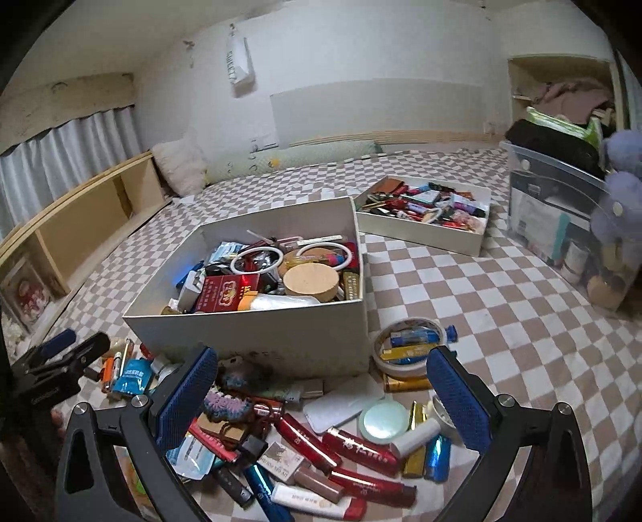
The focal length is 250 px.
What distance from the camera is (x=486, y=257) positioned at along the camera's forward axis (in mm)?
382

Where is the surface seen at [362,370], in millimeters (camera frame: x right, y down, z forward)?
(42, 103, 254)

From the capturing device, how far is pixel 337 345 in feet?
0.750

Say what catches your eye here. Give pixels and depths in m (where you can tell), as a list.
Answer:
- clear plastic bin (561, 209)
- shallower white tray (421, 233): 0.439 m
- large white box (257, 333): 0.225 m
- tape roll (405, 353): 0.261 m
- round mint compact (383, 421): 0.201 m

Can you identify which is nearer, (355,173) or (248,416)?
(248,416)

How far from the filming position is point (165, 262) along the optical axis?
0.344 metres

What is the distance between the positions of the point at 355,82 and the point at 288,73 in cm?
34.0

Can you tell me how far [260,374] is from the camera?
0.812 ft

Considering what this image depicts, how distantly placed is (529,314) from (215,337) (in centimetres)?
40.5

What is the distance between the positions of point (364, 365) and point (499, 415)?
19.8 cm

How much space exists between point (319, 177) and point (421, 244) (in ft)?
1.988

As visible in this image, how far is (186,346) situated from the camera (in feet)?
0.826

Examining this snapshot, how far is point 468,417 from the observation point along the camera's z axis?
6.7 centimetres

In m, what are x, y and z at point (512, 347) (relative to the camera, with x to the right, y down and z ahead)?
(0.234, 0.087, 0.231)

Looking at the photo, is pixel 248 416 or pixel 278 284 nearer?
pixel 248 416

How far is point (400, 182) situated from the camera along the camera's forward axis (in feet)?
2.099

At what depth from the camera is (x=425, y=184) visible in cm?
61.4

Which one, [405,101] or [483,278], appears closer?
[483,278]
